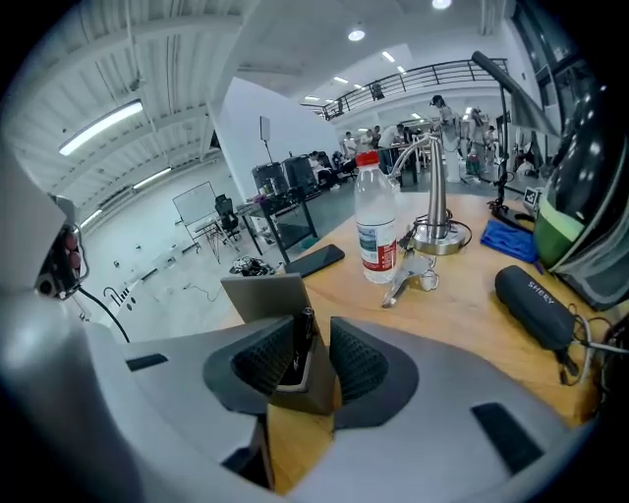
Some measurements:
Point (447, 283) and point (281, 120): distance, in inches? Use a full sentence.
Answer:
Between point (447, 283) and point (281, 120), the distance is 165.7 in.
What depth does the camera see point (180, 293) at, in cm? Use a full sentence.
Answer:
The depth of point (180, 293) is 223.9 cm.
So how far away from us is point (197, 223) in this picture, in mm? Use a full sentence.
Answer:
Point (197, 223) sits 3948 mm from the camera.
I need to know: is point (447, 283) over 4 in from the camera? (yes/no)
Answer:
yes
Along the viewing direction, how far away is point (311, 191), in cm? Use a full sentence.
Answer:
Point (311, 191) is at a depth of 343.9 cm.
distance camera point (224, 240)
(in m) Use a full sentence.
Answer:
Relative to the camera, point (224, 240) sits at a depth of 3.540 m.
